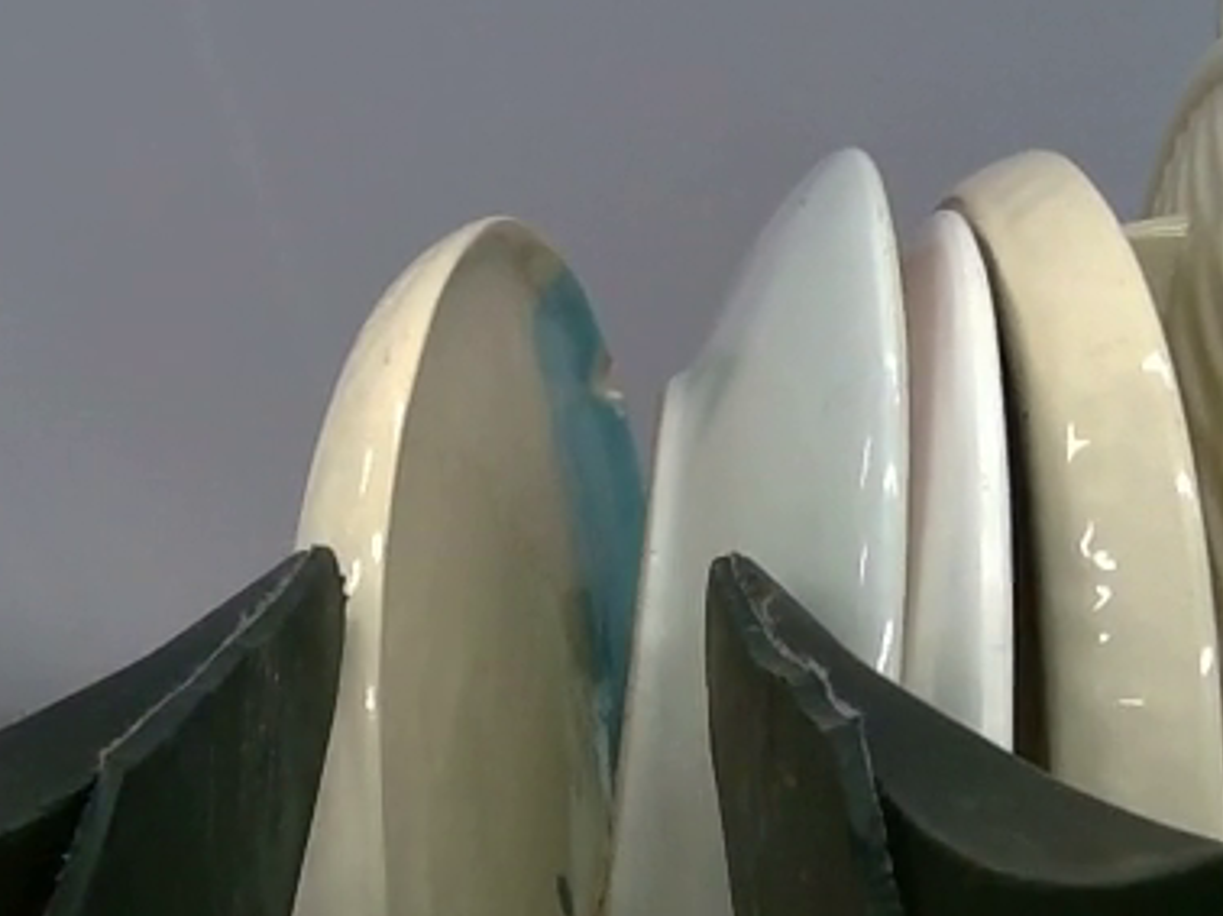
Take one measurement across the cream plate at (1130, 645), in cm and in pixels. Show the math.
True size ≈ 1.8 cm
Edge pixels: (1030, 509), (1193, 482)
Size in the image = √((1193 − 1030)² + (509 − 482)²) = 165 px
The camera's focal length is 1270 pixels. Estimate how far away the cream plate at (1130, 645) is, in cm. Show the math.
Distance = focal length × true size ÷ size in the image = 1270 × 1.8 ÷ 165 = 13.9 cm
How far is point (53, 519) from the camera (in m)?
0.62
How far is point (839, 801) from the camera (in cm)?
8.1
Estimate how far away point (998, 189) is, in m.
0.19
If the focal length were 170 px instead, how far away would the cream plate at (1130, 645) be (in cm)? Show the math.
Distance = focal length × true size ÷ size in the image = 170 × 1.8 ÷ 165 = 1.9 cm
